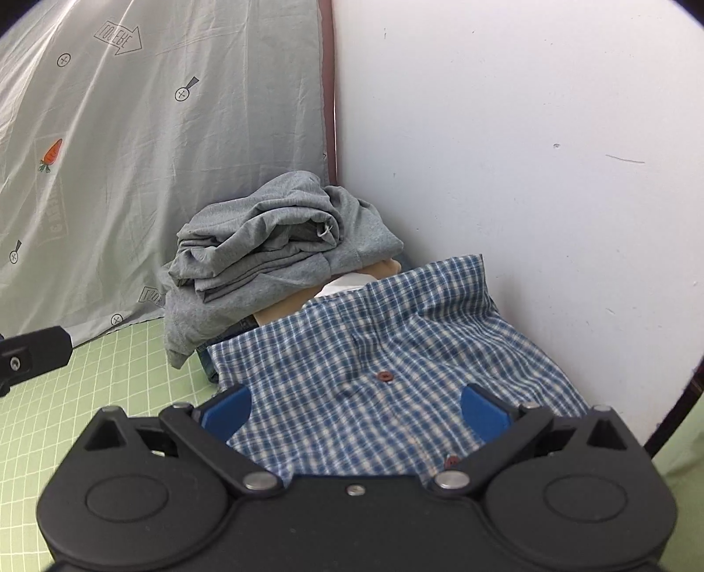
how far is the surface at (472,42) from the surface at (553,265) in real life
About 25.8 cm.
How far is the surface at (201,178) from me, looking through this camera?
About 49.6 cm.
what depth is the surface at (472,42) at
About 25.5 cm.
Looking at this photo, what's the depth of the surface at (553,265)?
About 28.4 cm.
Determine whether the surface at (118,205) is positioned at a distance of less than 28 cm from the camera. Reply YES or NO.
NO.
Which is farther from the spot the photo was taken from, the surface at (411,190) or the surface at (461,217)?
The surface at (411,190).
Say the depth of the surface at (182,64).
About 38.6 cm.
